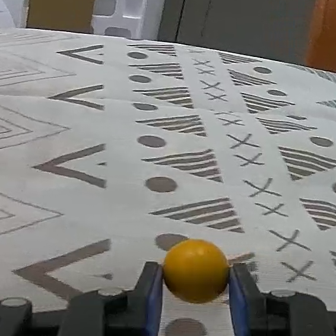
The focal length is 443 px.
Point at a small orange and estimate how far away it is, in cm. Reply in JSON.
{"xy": [196, 270], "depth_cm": 14.3}
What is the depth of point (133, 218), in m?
0.22
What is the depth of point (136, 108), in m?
0.32
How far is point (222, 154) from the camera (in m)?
0.29
